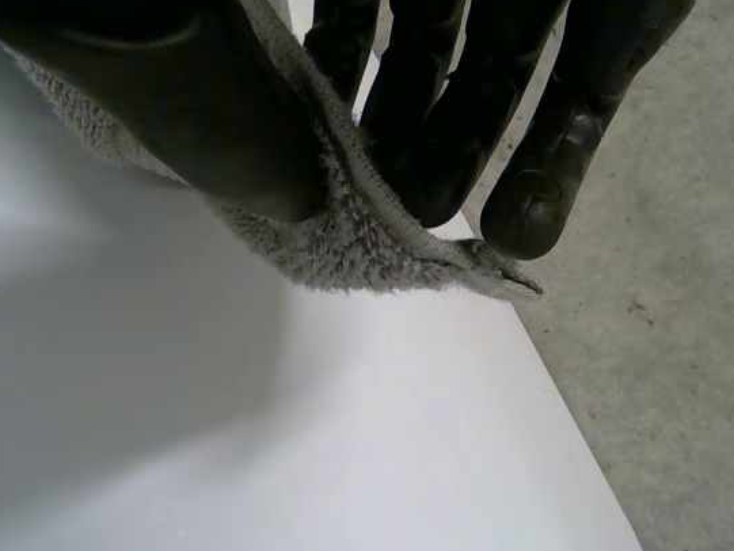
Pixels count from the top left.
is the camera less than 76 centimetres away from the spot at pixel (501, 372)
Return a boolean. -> true
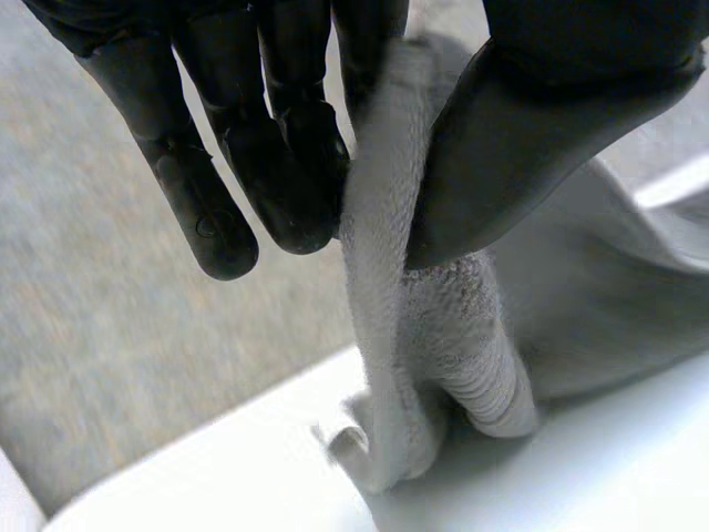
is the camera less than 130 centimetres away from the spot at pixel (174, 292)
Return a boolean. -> true
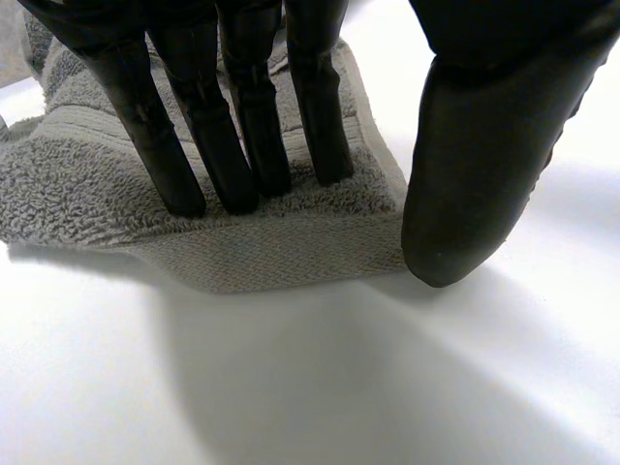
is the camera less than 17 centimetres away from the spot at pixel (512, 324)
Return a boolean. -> true
